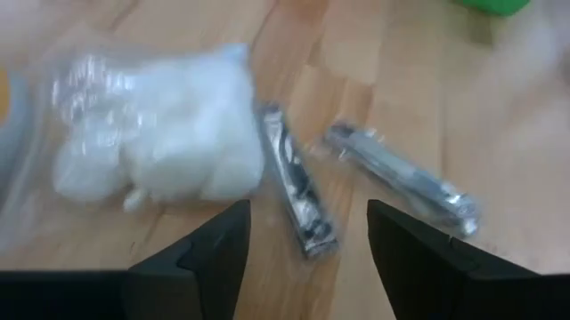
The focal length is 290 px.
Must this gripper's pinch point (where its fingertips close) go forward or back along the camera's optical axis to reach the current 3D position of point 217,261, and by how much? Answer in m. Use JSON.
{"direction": "back", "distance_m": 0.043}

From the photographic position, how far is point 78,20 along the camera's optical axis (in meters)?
0.17

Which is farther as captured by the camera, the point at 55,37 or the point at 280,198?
the point at 55,37

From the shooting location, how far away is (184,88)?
122mm

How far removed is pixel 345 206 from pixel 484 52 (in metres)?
0.18

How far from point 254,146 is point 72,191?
0.07m

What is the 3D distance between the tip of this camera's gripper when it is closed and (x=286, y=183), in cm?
2.2

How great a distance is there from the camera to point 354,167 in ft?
0.48

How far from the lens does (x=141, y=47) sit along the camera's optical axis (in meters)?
0.16

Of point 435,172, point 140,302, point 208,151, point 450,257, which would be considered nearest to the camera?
point 140,302

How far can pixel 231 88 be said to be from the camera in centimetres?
12.8

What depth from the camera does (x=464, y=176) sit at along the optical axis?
0.503 feet

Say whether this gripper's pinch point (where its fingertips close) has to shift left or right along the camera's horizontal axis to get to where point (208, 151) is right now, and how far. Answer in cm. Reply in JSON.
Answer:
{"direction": "left", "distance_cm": 4.0}

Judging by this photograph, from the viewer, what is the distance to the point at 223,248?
0.232ft

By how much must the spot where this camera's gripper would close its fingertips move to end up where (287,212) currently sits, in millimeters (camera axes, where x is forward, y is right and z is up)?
(18, -10, -3)

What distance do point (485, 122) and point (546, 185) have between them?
1.85 inches

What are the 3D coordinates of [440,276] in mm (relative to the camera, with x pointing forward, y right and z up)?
(64, 35, -26)

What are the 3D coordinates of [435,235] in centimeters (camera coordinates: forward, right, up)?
(7.6, 3.9, -1.9)

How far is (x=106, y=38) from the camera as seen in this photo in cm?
16.2

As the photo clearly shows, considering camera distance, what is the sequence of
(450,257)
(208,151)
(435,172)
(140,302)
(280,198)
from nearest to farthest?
(140,302) < (450,257) < (208,151) < (280,198) < (435,172)

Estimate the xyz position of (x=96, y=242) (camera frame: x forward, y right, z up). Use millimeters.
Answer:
(110, -73, -31)

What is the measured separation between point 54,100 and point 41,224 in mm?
63

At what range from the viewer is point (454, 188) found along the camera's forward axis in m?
0.15

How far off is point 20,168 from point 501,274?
16.2 cm

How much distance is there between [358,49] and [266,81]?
72 millimetres

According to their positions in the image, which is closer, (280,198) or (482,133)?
(280,198)
